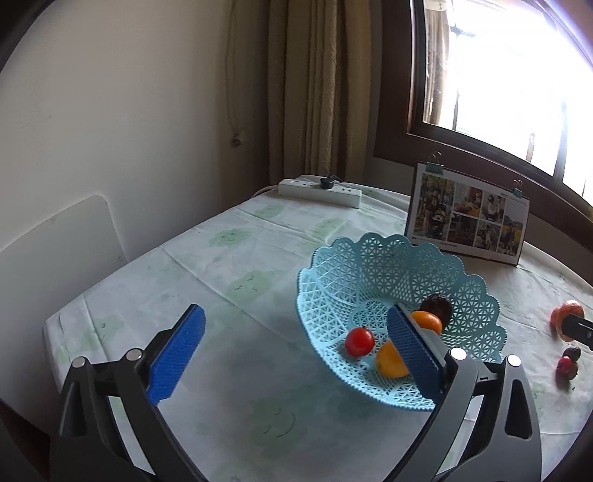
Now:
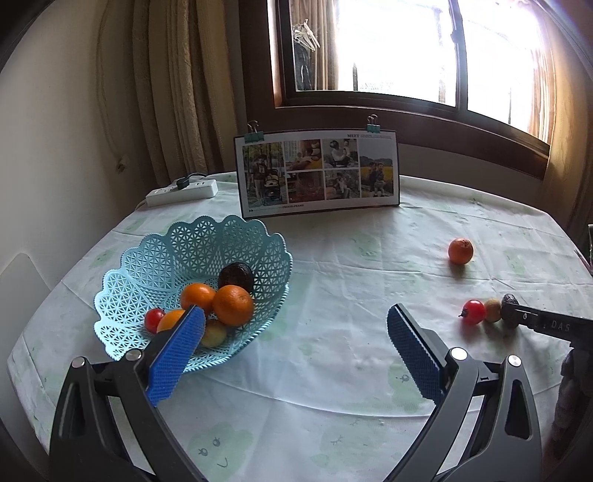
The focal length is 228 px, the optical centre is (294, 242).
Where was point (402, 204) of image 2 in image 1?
[519, 265]
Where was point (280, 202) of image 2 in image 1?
[440, 237]
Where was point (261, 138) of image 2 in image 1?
[440, 171]
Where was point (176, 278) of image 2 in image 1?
[361, 293]
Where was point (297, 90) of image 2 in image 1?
[423, 120]
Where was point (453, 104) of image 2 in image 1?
[551, 173]
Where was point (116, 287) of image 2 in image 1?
[308, 292]
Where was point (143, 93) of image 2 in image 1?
[275, 75]
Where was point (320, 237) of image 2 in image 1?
hidden
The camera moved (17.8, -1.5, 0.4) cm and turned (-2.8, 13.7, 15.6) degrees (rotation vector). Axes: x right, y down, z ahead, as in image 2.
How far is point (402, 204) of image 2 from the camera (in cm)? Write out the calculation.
In image 1: (519, 265)
Lens distortion: too large to triangulate
Estimated depth ≈ 40.1 cm
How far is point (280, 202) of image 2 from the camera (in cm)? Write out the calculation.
In image 1: (440, 237)
Lens distortion: too large to triangulate
Estimated depth ≈ 38.2 cm
